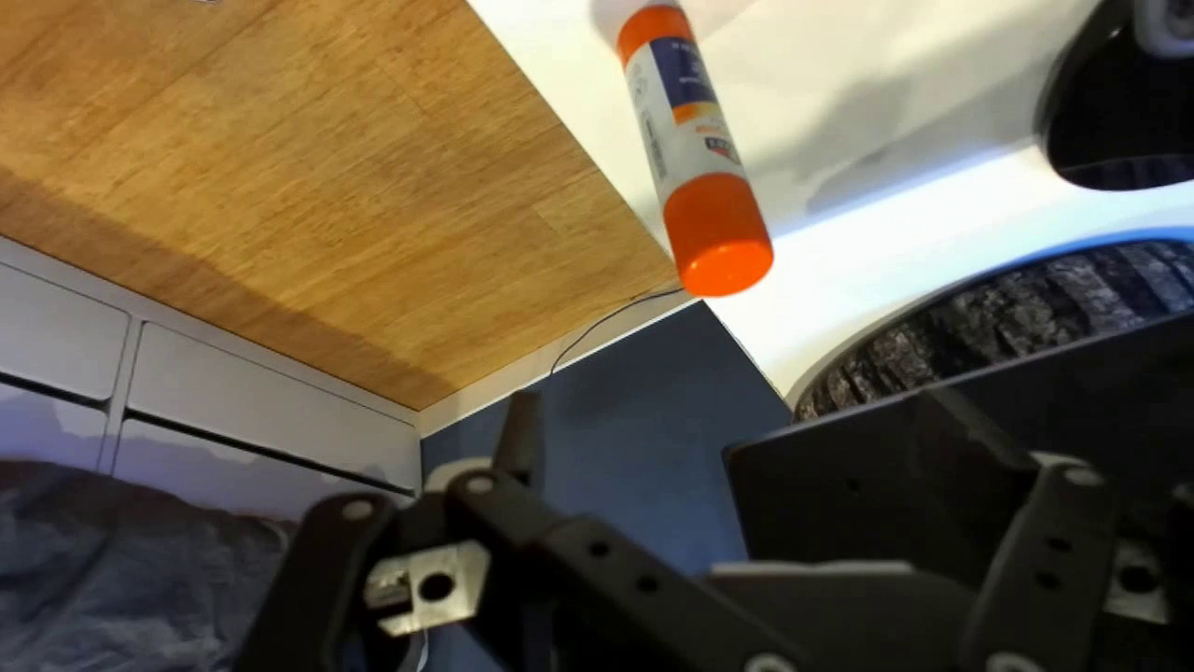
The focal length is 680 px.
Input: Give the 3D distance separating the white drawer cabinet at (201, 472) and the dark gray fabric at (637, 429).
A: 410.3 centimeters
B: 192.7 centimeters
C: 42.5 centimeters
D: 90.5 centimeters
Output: D: 90.5 centimeters
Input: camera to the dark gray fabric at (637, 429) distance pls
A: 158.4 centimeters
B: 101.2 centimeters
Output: A: 158.4 centimeters
